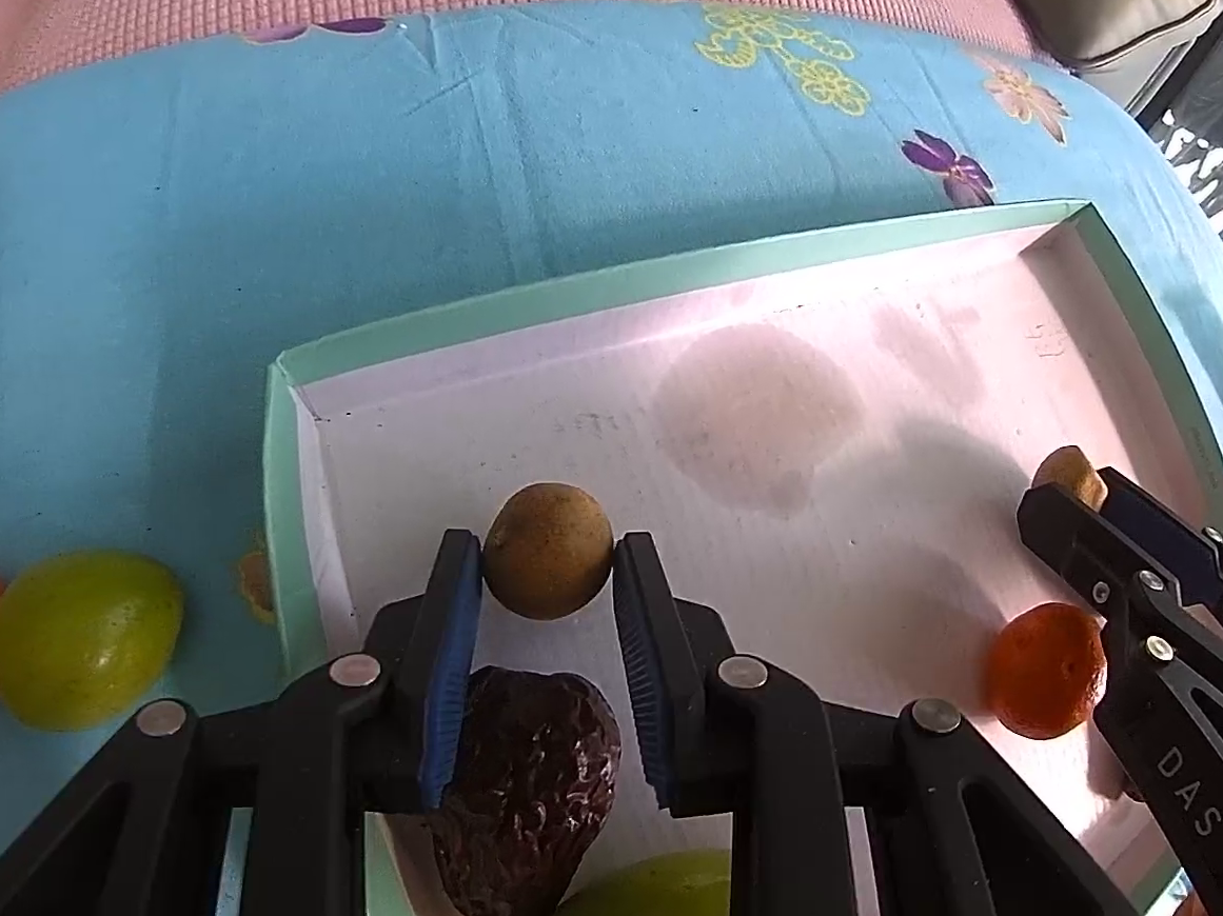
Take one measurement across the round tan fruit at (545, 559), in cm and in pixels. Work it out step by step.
True size ≈ 2.6 cm
Edge pixels: (533, 621), (562, 484)
Size in pixels = √((562 - 533)² + (621 - 484)²) = 140 px
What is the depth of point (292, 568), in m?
0.109
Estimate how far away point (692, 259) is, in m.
0.147
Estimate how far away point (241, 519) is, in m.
0.140
